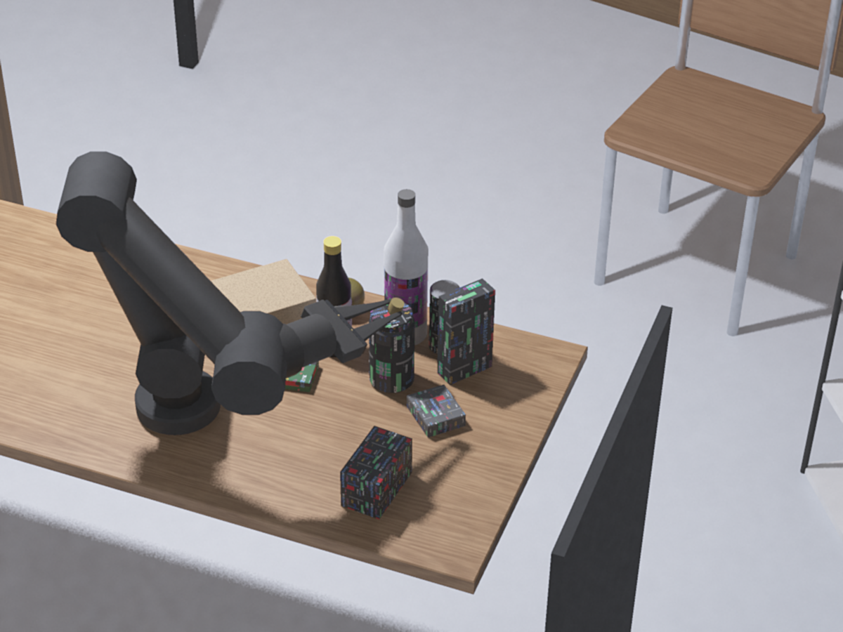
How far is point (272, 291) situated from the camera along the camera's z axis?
3.107 m

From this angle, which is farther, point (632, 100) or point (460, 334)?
point (632, 100)

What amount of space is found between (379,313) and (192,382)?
33.0 centimetres

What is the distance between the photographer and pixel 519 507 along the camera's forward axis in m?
4.024

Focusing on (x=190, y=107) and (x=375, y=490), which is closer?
(x=375, y=490)

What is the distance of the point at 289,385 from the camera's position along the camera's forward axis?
3.023 meters

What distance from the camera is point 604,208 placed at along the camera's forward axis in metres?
4.496

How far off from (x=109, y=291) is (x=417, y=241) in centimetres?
61.2

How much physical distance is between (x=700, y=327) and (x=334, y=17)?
1834mm

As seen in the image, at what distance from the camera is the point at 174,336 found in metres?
2.852

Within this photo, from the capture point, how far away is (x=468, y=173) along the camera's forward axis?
5041mm

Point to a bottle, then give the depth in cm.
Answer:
(408, 264), 300.6 cm

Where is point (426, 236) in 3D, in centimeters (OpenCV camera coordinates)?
(1.2, -21.6, 481.1)

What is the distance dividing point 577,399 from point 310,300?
4.469 ft

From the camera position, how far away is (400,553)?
2.742 metres

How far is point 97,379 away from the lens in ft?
9.993

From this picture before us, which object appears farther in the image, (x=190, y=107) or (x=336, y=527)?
(x=190, y=107)

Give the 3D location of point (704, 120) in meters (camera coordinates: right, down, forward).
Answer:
(0.707, -0.488, 4.428)
